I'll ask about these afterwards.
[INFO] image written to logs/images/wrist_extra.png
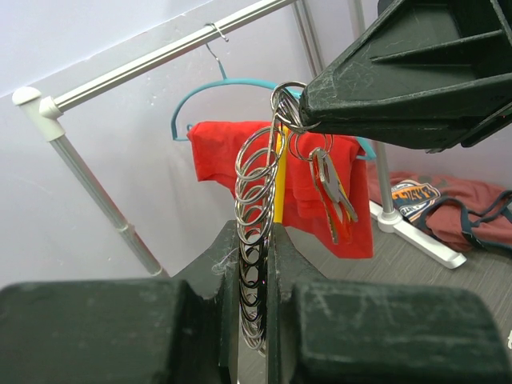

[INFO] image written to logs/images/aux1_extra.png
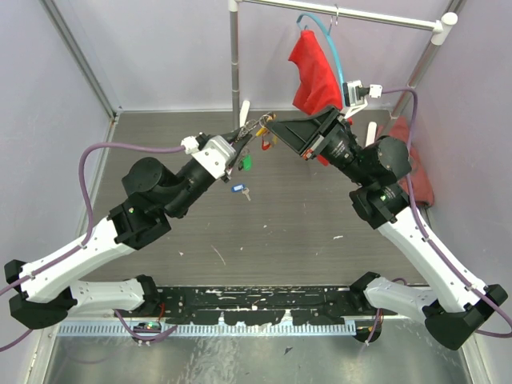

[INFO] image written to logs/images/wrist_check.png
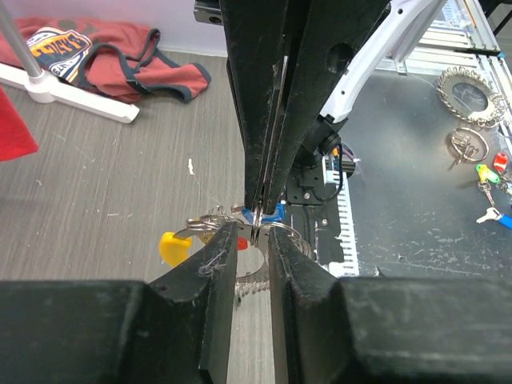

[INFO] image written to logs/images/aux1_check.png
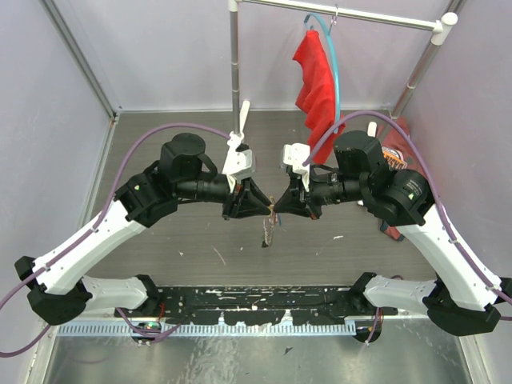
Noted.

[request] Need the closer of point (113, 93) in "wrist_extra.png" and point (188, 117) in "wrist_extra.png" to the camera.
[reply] point (113, 93) in "wrist_extra.png"
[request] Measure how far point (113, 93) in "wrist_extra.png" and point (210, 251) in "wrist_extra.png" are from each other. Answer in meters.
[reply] 0.588
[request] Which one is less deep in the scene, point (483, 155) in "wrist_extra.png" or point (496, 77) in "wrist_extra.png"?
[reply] point (496, 77) in "wrist_extra.png"
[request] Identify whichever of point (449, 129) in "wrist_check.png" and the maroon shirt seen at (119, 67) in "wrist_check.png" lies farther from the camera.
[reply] point (449, 129) in "wrist_check.png"
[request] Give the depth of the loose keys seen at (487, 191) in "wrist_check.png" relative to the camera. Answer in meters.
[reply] 0.605
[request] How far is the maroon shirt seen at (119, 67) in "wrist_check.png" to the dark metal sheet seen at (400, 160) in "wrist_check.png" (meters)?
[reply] 0.553
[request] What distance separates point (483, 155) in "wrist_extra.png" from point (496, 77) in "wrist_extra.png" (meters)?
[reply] 0.720
